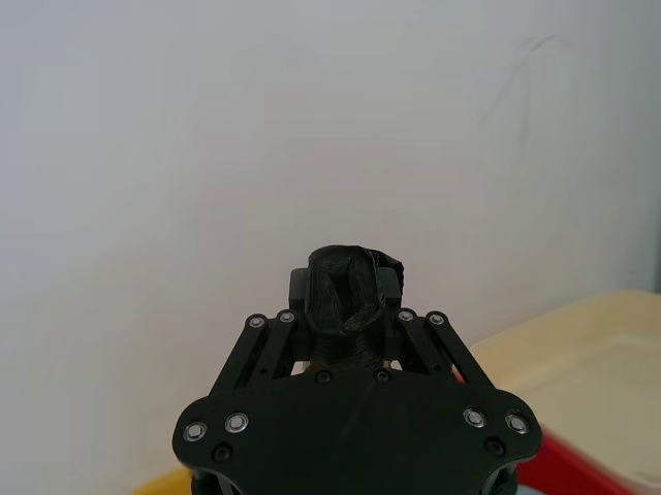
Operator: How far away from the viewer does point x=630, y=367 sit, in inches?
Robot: 24.4 inches
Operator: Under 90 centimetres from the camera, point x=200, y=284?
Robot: yes
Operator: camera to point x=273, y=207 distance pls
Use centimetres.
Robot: 41.6 centimetres
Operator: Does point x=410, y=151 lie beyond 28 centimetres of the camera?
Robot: yes
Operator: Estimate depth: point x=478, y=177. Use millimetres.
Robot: 541 millimetres
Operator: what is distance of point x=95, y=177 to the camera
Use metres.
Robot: 0.334 metres
